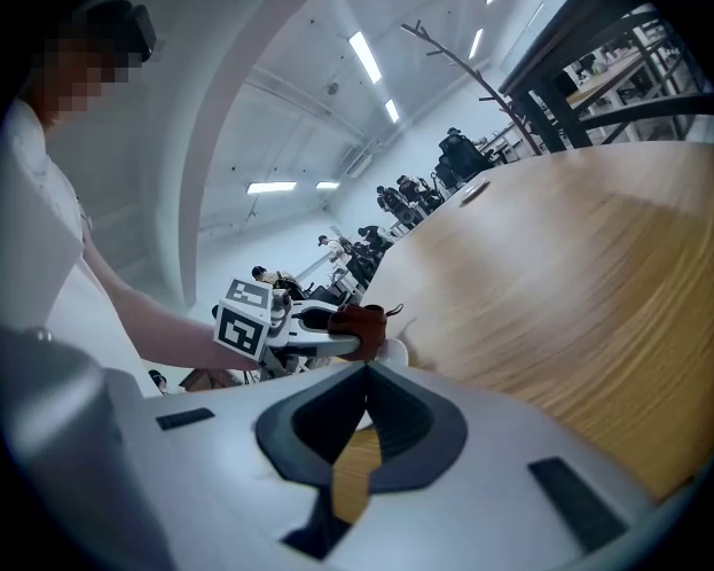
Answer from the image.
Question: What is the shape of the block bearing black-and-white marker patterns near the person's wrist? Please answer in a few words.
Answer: Roughly a cube.

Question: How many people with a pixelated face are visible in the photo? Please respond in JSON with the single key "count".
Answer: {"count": 1}

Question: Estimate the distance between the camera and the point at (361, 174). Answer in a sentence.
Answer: The distance from the camera to the point at (361, 174) is 4.38 m.

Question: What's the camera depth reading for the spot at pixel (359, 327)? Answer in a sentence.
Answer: Looking through the camera, the spot at pixel (359, 327) is about 0.24 m away.

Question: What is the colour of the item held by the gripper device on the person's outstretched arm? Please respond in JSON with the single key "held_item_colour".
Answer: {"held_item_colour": "reddish-brown"}

